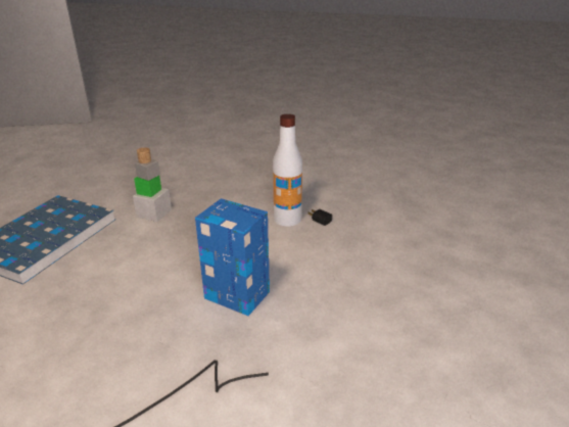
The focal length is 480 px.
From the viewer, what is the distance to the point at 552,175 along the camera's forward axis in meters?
1.214

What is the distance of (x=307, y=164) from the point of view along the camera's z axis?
1.271 meters

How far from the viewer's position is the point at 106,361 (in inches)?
27.71

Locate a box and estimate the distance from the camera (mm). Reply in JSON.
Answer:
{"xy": [234, 254], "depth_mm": 730}

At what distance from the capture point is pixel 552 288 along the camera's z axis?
0.839 meters

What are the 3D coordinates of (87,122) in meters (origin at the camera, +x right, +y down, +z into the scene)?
(-0.637, -0.295, 1.546)

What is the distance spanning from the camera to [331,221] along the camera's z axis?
1.024 meters

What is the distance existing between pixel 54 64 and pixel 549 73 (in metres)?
1.920

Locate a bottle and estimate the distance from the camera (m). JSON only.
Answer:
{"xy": [287, 175], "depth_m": 0.953}

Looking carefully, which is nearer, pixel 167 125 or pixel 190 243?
pixel 190 243

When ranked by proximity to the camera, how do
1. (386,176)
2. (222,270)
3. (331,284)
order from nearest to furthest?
(222,270), (331,284), (386,176)

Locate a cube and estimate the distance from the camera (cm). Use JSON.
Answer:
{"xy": [152, 205], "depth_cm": 101.1}

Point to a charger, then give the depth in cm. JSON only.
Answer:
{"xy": [321, 217], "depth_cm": 100.6}

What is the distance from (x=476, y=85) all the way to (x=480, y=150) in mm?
669

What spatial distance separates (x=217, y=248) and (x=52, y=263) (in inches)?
14.66

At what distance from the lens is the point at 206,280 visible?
0.792m

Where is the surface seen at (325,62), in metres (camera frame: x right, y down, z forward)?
(0.188, -0.696, 2.211)

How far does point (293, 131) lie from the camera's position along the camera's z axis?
92.7cm

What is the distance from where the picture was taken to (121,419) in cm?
62.2

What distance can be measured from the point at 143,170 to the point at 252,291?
386mm

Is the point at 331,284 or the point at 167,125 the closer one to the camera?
the point at 331,284
